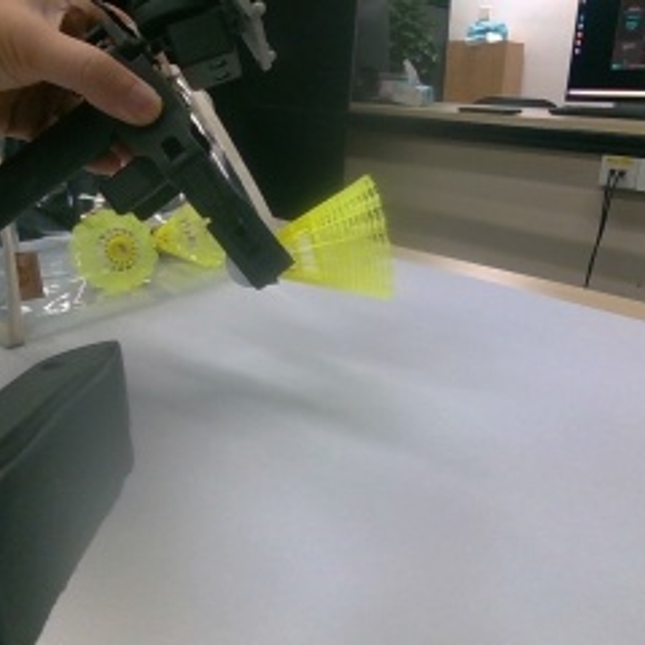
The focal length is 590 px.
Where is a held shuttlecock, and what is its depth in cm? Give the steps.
Pixel: (342, 240)
Edge pixels: (285, 248), (386, 235)
Apparent size = sqrt((386 - 285)^2 + (248 - 235)^2) = 102 px
Actual size ≈ 5.2 cm
Depth = focal length * actual size / apparent size = 590 * 5.2 / 102 = 30.1 cm
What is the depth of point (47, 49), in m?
0.236
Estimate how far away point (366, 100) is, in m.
1.512
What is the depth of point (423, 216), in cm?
143.1
